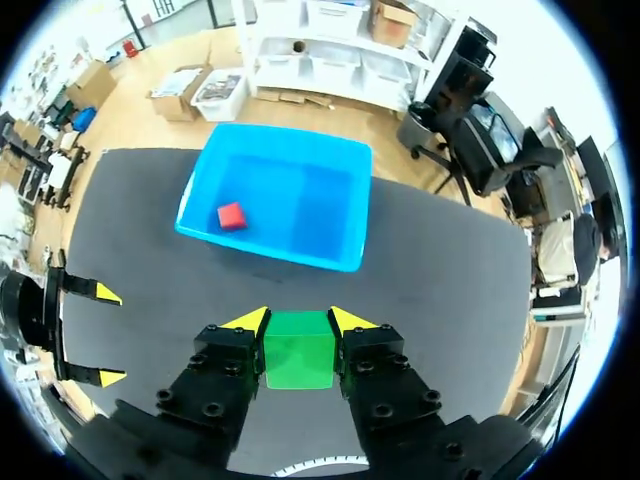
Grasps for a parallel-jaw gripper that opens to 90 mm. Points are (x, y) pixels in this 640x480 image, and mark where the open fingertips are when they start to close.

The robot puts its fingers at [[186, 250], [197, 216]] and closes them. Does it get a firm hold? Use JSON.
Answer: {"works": false, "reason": "finger_hits_object"}

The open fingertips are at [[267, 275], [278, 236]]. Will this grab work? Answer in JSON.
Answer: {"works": true}

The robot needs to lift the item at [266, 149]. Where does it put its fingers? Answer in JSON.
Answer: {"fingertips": [[255, 265], [261, 241]]}

